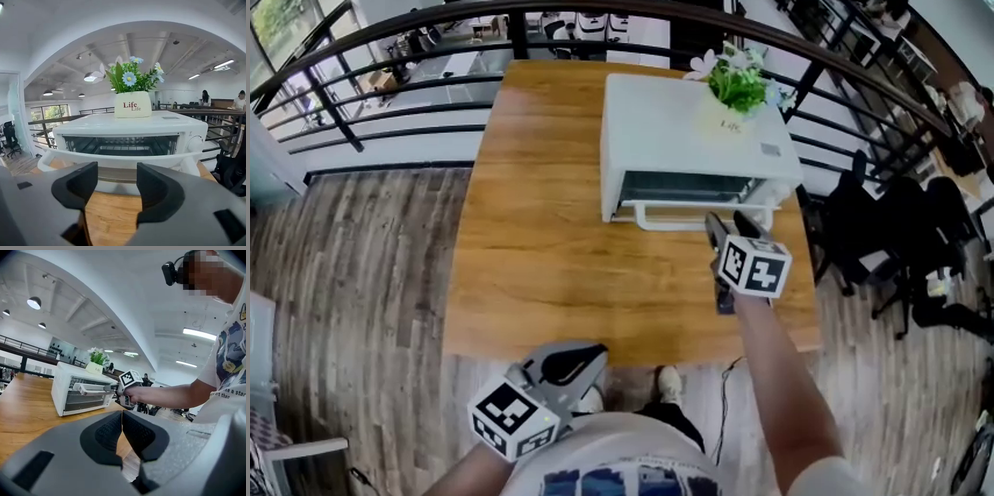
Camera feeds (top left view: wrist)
Say the depth of the spot at pixel (x=181, y=100). In cm, please. No need to be exact. Spell it out.
Four hundred ninety-eight centimetres
Roughly how far is the spot at pixel (x=170, y=145) from the spot at pixel (x=141, y=53) in the actual scene in cm? No need to be exact. Spell it out.
Four hundred twenty-eight centimetres
If you measured straight from the spot at pixel (x=128, y=75) to the spot at pixel (x=93, y=149) with a ruler, what would you get in cm? No need to be exact. Spell it out.
Thirty-seven centimetres
Could you figure out which of the spot at pixel (x=51, y=93) and the spot at pixel (x=170, y=145) is farther away?
The spot at pixel (x=51, y=93)
Given the spot at pixel (x=88, y=110) and the spot at pixel (x=141, y=53), return the one closer to the camera.
The spot at pixel (x=141, y=53)
What distance separates the spot at pixel (x=128, y=75) from the camera in cm? No need to be exact. Spell it out.
Eighteen centimetres
